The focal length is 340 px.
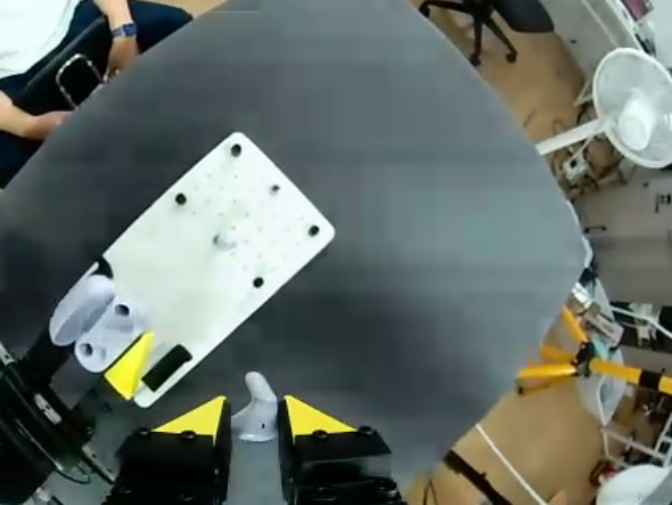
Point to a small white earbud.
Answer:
(255, 408)

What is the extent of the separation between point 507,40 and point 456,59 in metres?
1.499

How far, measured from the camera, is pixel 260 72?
1.200ft

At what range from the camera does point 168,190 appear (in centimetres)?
33.1

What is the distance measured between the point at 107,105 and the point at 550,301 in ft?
2.271

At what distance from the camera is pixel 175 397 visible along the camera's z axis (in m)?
0.319

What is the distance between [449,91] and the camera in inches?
17.19

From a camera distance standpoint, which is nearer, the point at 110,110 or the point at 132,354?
the point at 132,354

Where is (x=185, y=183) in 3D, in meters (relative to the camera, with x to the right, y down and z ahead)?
(-0.157, -0.076, 0.330)

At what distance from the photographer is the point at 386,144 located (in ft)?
1.312

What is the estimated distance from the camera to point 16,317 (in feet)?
0.882

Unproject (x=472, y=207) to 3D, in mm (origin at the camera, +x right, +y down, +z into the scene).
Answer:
(186, -61, 428)

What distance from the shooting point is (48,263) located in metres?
0.287

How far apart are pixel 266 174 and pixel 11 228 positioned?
334 millimetres

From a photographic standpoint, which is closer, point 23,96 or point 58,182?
point 58,182

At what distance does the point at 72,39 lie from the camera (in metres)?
0.519

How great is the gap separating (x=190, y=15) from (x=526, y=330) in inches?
38.23

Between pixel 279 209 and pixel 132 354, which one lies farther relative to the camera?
pixel 279 209
